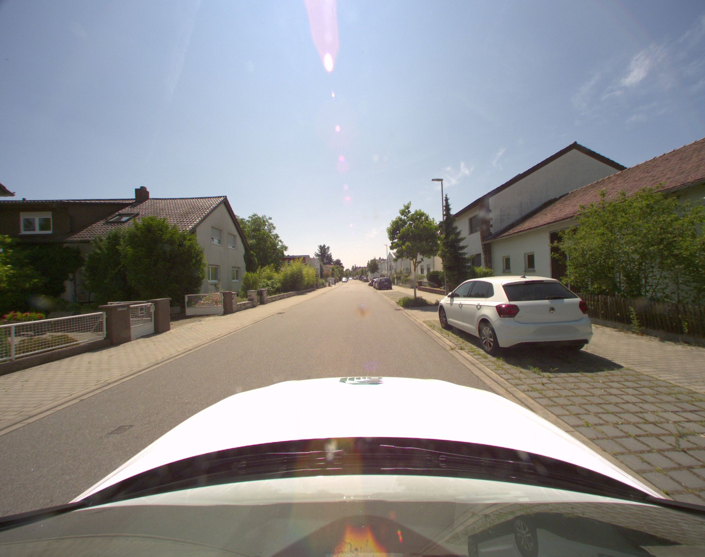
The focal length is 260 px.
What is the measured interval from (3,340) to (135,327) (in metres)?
2.25

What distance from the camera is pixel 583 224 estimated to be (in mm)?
8268

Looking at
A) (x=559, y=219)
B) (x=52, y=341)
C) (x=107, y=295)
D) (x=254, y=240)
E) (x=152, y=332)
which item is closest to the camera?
(x=52, y=341)

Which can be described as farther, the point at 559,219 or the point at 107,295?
the point at 107,295

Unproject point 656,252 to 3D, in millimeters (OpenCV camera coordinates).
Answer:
(6178, -495, 5445)

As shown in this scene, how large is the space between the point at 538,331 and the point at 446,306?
283 cm

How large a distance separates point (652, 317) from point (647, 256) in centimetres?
137

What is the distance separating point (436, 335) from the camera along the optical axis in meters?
6.70

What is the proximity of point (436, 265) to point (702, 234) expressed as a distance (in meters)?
26.6

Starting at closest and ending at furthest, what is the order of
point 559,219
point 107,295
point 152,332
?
point 152,332
point 559,219
point 107,295

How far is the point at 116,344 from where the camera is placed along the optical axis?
682 centimetres

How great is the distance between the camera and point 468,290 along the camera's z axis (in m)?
6.04

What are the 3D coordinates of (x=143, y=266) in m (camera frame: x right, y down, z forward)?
(-9.88, -0.49, 12.17)

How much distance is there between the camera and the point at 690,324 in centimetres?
500

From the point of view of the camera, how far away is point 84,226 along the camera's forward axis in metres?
16.5

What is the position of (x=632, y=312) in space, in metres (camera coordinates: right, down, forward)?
(6.24, 0.80, 5.99)

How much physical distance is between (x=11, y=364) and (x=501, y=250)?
780 inches

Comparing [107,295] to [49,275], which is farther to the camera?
[49,275]

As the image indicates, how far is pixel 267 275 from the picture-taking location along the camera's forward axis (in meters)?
26.5

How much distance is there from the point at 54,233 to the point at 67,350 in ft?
51.3

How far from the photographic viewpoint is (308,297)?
22404mm

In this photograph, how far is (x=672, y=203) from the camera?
6.41 meters

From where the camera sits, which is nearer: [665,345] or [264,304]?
[665,345]
